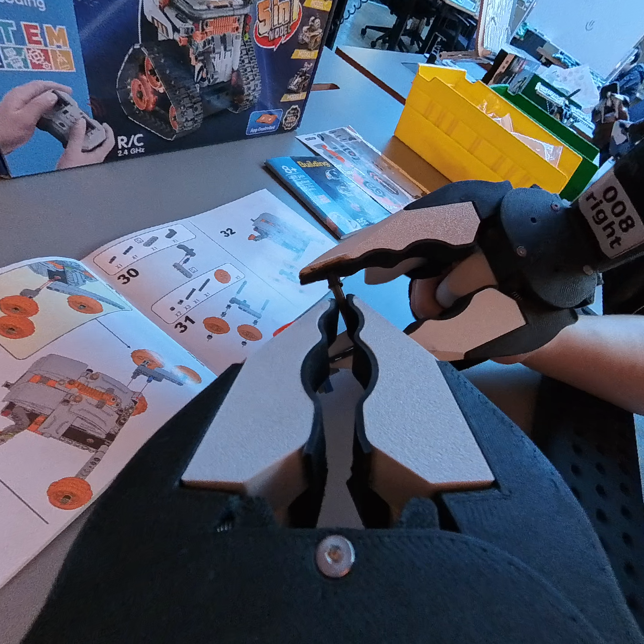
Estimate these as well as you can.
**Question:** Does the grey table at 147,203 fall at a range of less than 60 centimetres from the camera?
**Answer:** Yep.

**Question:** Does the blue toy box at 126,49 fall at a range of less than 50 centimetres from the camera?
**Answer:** Yep.

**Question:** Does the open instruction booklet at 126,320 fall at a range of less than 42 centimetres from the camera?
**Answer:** Yep.

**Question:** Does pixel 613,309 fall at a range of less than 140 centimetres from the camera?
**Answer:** Yep.

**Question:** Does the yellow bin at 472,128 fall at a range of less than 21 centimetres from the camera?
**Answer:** Nope.

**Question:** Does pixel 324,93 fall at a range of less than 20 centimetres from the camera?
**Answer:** Nope.

